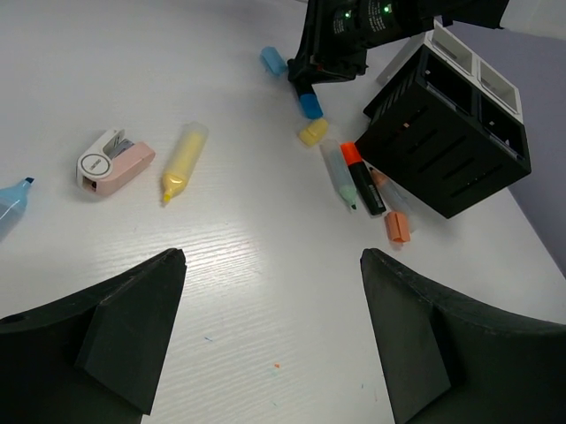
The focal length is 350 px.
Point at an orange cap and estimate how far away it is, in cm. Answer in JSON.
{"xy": [395, 220], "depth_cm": 44.3}
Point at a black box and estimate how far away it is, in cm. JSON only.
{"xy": [445, 141], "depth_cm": 43.0}
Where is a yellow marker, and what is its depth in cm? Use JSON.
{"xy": [181, 163], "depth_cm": 33.6}
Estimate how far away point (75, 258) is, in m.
0.265
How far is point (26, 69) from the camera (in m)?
0.319
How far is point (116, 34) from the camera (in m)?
0.389
